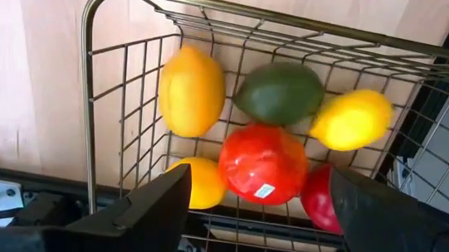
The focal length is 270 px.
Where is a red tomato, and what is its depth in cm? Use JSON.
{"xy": [262, 156], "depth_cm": 22.3}
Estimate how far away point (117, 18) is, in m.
0.235
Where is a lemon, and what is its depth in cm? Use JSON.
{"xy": [353, 121], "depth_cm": 22.0}
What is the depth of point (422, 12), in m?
0.232
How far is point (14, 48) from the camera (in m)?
0.245
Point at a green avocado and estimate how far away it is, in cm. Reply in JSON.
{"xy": [279, 96], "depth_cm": 21.3}
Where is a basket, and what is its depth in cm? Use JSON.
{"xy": [251, 239], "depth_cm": 31.7}
